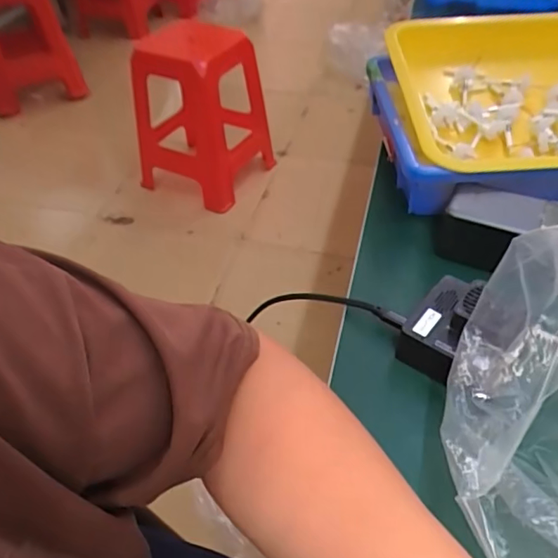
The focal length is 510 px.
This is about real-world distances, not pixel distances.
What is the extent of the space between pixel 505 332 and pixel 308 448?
16.2cm

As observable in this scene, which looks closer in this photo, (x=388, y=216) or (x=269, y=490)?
(x=269, y=490)

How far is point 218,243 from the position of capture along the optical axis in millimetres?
1632

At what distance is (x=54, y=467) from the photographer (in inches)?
8.64

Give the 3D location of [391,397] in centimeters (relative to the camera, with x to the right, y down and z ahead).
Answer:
(8.1, 8.5, 36.9)

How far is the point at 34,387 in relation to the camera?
8.12 inches

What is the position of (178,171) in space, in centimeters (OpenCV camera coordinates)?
(-32.4, -34.7, 164.9)

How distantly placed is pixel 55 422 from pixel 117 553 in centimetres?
10.5

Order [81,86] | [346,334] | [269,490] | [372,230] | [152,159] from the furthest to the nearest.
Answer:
[81,86]
[152,159]
[372,230]
[346,334]
[269,490]

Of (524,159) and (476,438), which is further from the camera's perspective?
(524,159)

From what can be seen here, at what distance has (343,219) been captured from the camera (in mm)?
1539

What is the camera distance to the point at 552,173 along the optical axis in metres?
0.44

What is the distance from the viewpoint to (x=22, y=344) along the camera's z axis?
0.20 m

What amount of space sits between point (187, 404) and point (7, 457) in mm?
81

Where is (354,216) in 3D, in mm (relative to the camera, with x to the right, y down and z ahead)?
(224, -186, 1520)

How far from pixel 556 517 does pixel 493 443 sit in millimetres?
45

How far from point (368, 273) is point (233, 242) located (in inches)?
46.34

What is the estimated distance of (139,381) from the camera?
9.57 inches

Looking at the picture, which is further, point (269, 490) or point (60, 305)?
point (269, 490)

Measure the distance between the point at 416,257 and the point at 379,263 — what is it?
0.109 ft

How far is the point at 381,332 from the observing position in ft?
1.31

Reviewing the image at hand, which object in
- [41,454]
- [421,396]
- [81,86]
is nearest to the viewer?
[41,454]

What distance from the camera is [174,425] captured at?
0.823 feet
